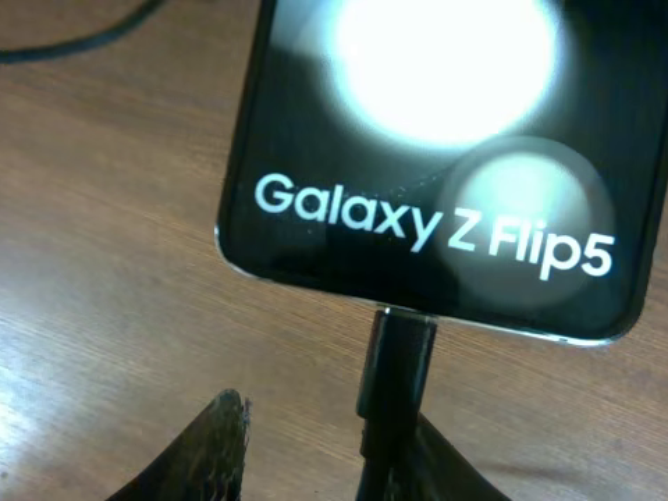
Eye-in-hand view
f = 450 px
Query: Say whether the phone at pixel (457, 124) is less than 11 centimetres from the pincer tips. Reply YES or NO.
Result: YES
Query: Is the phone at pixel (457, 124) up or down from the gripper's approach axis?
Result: up
